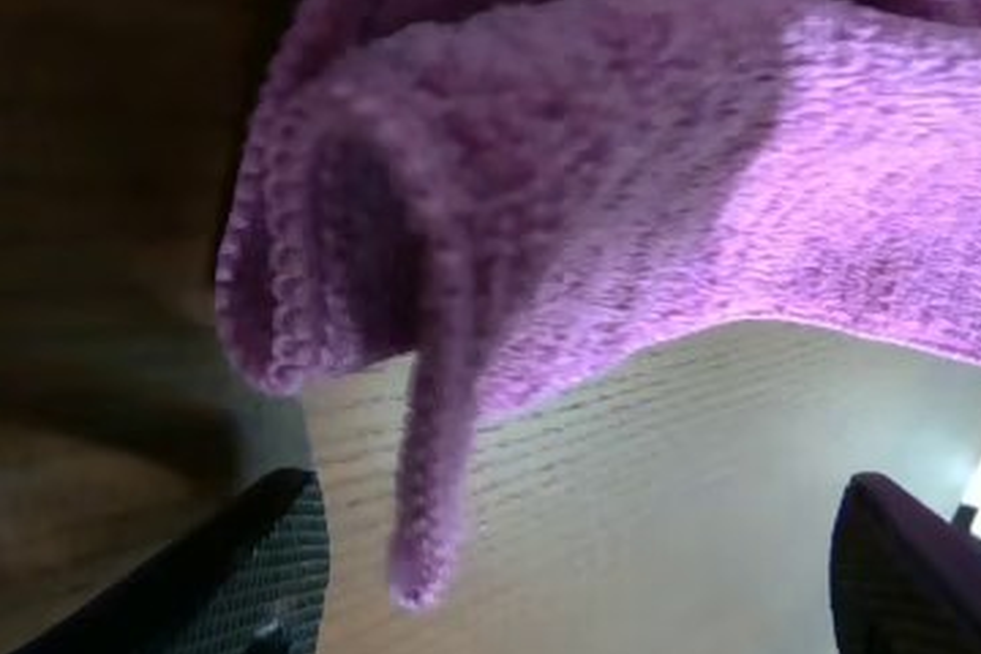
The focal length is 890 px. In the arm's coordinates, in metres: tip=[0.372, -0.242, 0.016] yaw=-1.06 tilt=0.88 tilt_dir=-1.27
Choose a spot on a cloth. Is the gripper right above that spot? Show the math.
Cloth: pixel (881, 25)
Going straight down, the gripper lands at: (397, 394)
Offset right in the image ≈ 0.053 m
Offset up in the image ≈ 0.040 m
Image right, in the arm's axes = (cos(yaw), sin(yaw)) = (cos(-1.06), sin(-1.06)) = (0.489, -0.872)
Image up, in the arm's axes = (-sin(yaw), cos(yaw)) = (0.872, 0.489)
Move = offset right × image right + offset up × image up = 0.053 × (0.489, -0.872) + 0.040 × (0.872, 0.489) = (0.061, -0.027) m
Goal = tip + move = (0.372, -0.242) + (0.061, -0.027) = (0.433, -0.269) m
Length of the move = √(0.061² + (-0.027)²) = 0.067 m
Lined up (within 0.02 m)? 0.067 ≥ 0.02, so no
